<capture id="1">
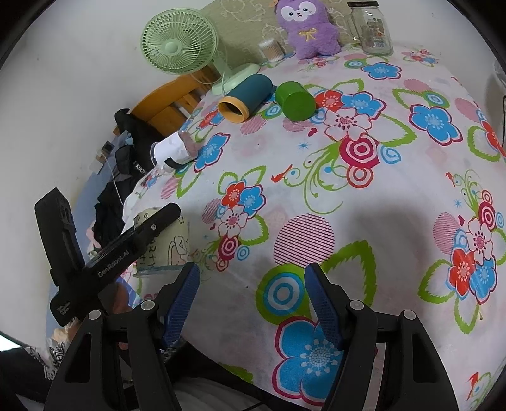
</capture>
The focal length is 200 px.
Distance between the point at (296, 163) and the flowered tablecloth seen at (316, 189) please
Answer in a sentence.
A string stretched from the point at (296, 163) to the flowered tablecloth seen at (316, 189) would measure 4.8 cm.

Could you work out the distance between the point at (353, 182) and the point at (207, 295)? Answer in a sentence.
The point at (353, 182) and the point at (207, 295) are 19.7 cm apart.

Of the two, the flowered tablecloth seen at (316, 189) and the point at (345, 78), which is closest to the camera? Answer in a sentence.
Out of the flowered tablecloth seen at (316, 189) and the point at (345, 78), closest to the camera is the flowered tablecloth seen at (316, 189).

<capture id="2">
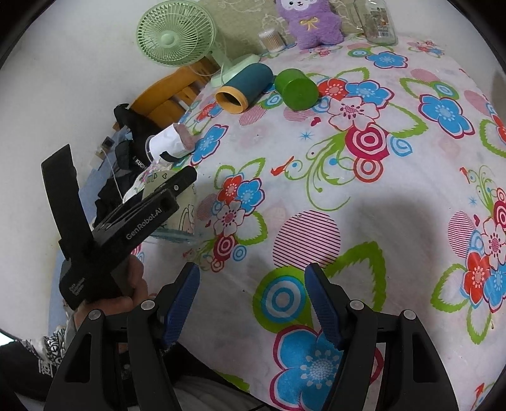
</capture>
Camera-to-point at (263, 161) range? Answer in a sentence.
The distance from the camera to the point at (263, 161) is 22.6 cm.

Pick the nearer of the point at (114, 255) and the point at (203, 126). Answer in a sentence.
From the camera's viewpoint, the closer of the point at (114, 255) and the point at (203, 126) is the point at (114, 255).

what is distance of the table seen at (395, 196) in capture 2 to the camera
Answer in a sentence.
Along the camera's viewing axis, the table seen at (395, 196) in capture 2 is 12.8 cm out.

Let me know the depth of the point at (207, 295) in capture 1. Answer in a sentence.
The depth of the point at (207, 295) in capture 1 is 20.2 cm.

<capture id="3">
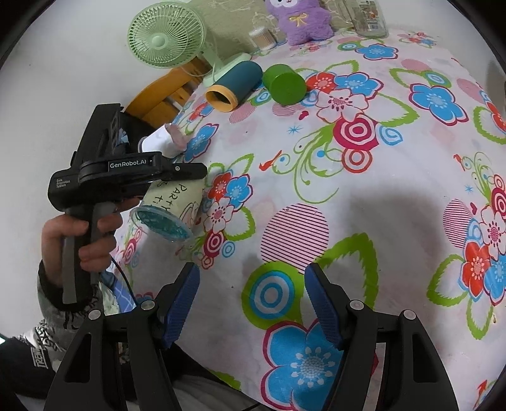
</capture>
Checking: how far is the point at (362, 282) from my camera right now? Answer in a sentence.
The point at (362, 282) sits 11.2 cm from the camera.

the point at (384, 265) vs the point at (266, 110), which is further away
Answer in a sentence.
Of the point at (384, 265) and the point at (266, 110), the one sitting further away is the point at (266, 110).

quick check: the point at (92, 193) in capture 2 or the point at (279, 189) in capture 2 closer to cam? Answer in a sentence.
The point at (92, 193) in capture 2 and the point at (279, 189) in capture 2 differ in depth, and the closer of them is the point at (279, 189) in capture 2.

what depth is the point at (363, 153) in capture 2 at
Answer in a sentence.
The estimated depth of the point at (363, 153) in capture 2 from the camera is 16.0 cm.

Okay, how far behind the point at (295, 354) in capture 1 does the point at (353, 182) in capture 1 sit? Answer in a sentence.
Subtracting the depth of the point at (295, 354) in capture 1 from that of the point at (353, 182) in capture 1 gives 4.5 cm.

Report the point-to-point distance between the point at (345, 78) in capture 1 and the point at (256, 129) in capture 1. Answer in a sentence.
Measured point to point, the point at (345, 78) in capture 1 and the point at (256, 129) in capture 1 are 20.0 cm apart.

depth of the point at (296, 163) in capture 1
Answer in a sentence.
The depth at the point at (296, 163) in capture 1 is 22.4 cm.

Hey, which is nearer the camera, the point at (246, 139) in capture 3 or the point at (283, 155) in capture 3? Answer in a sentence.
Of the point at (246, 139) in capture 3 and the point at (283, 155) in capture 3, the one in front from the camera's view is the point at (283, 155) in capture 3.

